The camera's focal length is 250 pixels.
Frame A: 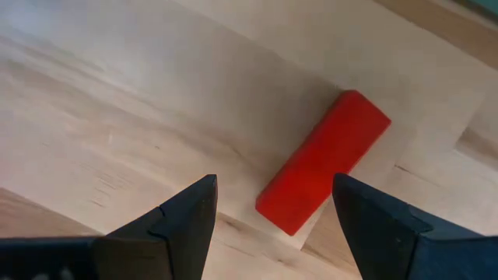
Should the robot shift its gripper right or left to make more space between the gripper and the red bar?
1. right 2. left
2
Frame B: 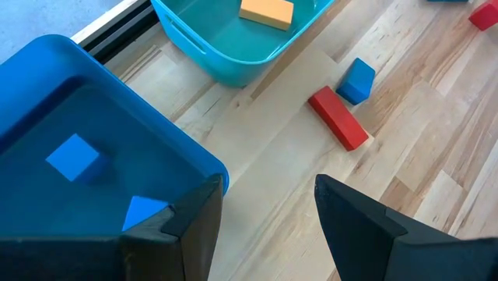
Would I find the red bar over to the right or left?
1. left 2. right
2
